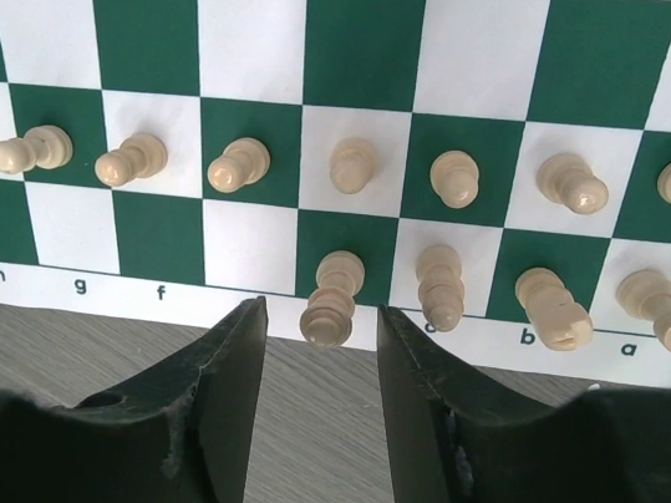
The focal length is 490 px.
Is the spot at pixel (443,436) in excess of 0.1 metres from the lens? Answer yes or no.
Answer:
no
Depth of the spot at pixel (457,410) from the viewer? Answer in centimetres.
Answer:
7 centimetres
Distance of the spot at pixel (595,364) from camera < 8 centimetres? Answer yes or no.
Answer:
no
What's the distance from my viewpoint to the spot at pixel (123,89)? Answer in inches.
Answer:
7 inches
